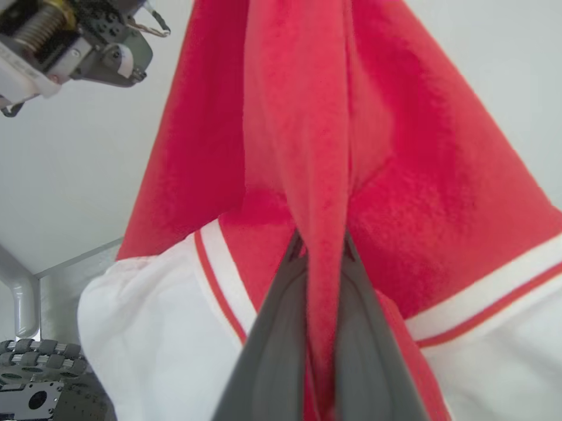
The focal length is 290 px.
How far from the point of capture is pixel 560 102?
1.622ft

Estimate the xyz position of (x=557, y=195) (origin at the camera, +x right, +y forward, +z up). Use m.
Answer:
(0.559, 0.530, 0.034)

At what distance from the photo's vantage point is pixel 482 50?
1.971 feet

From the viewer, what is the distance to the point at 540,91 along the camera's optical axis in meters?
0.521

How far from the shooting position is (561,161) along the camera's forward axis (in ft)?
1.682

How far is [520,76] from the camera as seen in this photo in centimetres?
54.6

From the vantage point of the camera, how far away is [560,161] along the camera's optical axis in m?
0.514

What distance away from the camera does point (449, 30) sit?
65.4 centimetres

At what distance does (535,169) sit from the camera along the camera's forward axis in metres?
0.555

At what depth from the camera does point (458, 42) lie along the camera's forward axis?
2.112ft
